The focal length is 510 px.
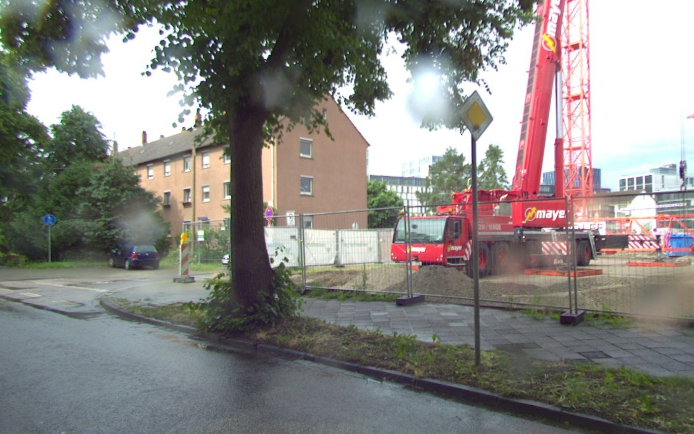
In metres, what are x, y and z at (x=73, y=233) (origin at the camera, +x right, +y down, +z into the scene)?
(-17.17, 1.05, 33.34)

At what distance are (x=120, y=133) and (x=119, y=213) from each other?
5.31 meters

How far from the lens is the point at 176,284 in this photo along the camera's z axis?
17118 millimetres

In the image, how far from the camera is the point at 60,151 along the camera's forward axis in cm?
4166

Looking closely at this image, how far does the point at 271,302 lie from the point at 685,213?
1276 inches

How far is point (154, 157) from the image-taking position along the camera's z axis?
49.6 metres

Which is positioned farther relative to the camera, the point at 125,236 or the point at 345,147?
the point at 345,147

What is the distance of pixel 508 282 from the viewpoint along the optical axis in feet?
57.3

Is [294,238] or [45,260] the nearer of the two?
[294,238]

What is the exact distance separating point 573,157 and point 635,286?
29757 mm

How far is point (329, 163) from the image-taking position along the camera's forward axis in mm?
39671

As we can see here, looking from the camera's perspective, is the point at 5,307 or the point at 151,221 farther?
the point at 151,221

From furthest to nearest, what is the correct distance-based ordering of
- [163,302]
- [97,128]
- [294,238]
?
[97,128], [294,238], [163,302]

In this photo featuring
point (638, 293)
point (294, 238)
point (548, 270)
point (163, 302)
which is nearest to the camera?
point (163, 302)

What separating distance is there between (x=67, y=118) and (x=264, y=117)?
4233 centimetres

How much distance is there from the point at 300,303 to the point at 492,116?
465 cm

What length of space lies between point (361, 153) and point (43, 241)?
75.6ft

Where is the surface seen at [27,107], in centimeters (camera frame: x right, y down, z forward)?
(-2380, -797, 3993)

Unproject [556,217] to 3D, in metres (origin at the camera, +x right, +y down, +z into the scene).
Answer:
(10.93, 0.02, 25.55)

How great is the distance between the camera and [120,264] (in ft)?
99.6

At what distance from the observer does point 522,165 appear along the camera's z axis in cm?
2646

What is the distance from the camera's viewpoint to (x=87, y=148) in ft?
142

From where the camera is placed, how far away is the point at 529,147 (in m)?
26.5
